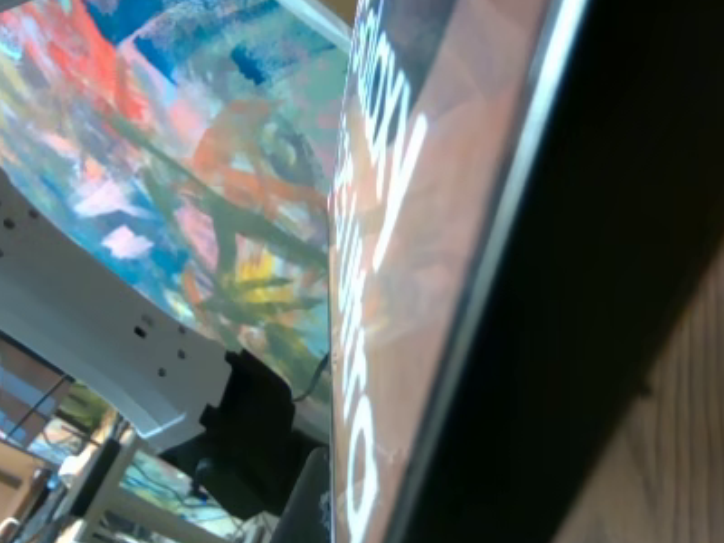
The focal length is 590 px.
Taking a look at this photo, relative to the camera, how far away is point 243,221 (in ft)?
3.80

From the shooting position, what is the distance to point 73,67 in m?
0.97

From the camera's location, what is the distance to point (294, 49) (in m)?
0.83

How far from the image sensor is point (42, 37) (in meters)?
0.94

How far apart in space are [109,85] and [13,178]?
44.7cm

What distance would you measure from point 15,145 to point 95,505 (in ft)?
2.70

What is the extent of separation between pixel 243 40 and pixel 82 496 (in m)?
1.11

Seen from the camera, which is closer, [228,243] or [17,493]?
[228,243]

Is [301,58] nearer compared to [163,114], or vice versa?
[301,58]

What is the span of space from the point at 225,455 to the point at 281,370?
1.23 m

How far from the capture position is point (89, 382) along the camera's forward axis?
13.17 inches

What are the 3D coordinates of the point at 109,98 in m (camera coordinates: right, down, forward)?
(-0.438, -0.299, 1.005)

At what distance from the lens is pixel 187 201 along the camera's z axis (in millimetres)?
1157

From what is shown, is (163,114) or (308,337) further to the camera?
(308,337)

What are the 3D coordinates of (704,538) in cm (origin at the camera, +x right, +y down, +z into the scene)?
(14.4, 11.2, 24.8)

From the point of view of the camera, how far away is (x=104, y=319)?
0.33 metres

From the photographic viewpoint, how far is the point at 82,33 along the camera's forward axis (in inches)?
36.02
